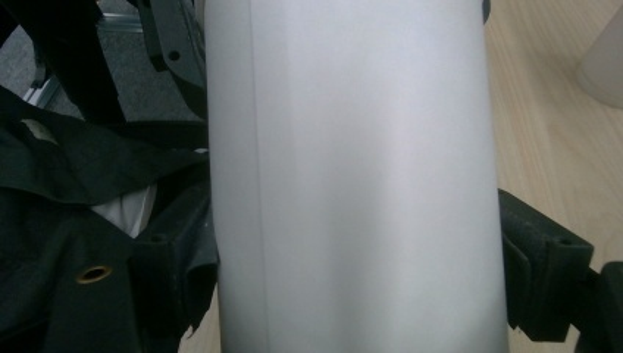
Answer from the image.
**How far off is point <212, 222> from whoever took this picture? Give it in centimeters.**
about 7.9 cm

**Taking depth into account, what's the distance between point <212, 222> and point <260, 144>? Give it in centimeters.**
about 2.9 cm

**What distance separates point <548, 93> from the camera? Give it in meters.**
about 0.262 m

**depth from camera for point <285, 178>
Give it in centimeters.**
about 6.0 cm

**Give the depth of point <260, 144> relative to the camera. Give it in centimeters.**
about 6.2 cm

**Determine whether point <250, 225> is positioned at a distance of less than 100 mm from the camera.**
yes

